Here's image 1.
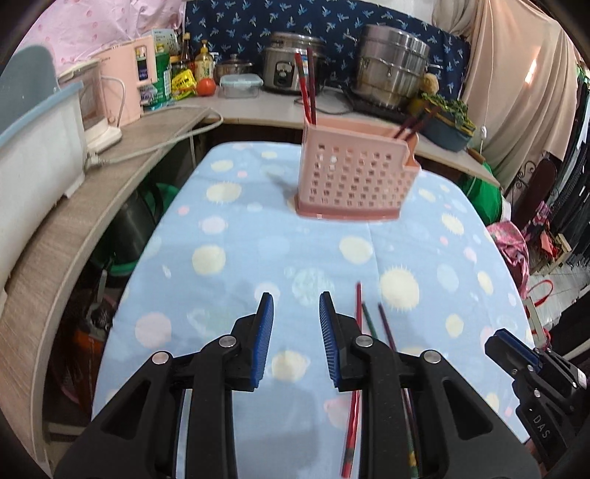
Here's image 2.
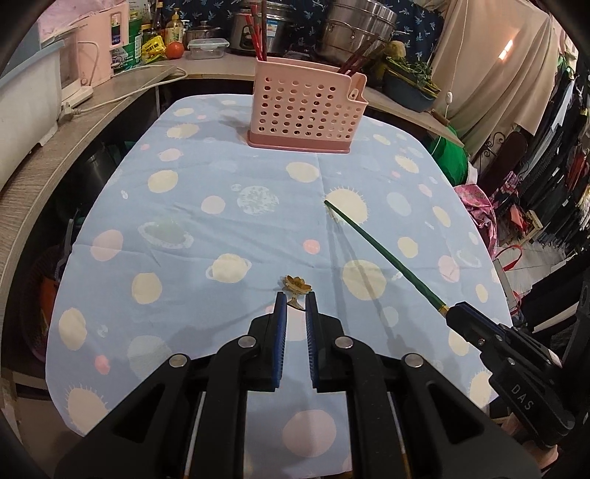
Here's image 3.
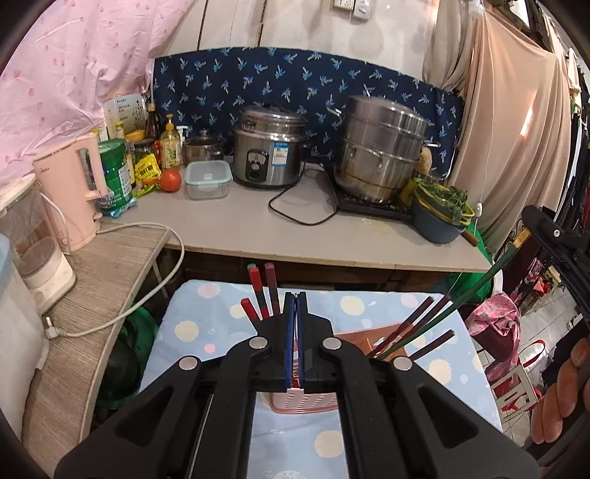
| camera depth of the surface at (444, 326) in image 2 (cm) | 22.8 |
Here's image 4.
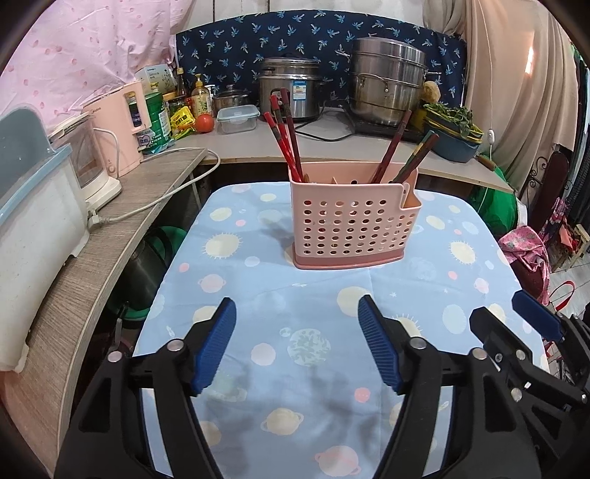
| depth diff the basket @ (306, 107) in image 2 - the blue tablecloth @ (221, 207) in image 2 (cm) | 4.0 |
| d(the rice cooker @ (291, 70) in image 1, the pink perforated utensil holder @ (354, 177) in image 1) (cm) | 63.7 |
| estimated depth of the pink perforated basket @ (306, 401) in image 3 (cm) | 23.1 |
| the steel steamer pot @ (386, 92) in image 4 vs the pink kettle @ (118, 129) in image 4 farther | steel steamer pot |
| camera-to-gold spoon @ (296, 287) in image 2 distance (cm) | 21.9 |
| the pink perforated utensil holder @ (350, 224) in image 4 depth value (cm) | 29.0 |
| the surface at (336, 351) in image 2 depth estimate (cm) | 7.4 |
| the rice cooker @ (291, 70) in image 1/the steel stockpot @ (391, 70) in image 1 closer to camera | steel stockpot |
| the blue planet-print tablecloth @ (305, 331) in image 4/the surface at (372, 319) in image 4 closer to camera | surface at (372, 319) in image 4 |
